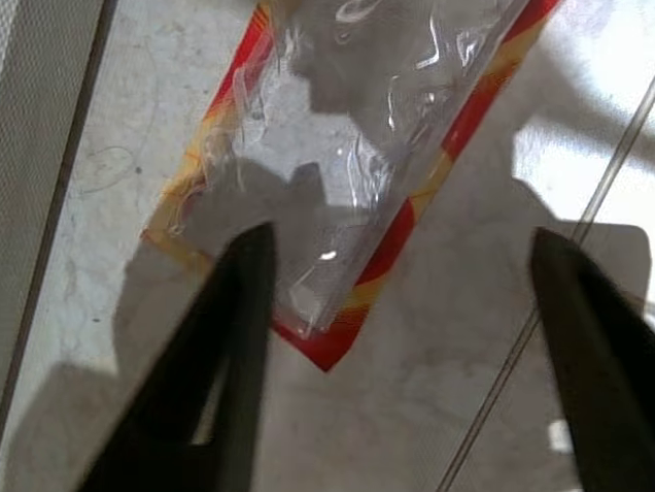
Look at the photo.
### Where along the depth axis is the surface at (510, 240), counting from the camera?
about 17.4 centimetres

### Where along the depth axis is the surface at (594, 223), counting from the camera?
about 16.9 centimetres

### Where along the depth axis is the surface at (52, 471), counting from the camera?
about 21.7 centimetres

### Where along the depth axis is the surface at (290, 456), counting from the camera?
about 19.8 centimetres

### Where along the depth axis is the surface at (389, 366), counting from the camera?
about 18.7 centimetres

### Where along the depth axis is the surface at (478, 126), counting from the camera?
about 17.2 centimetres

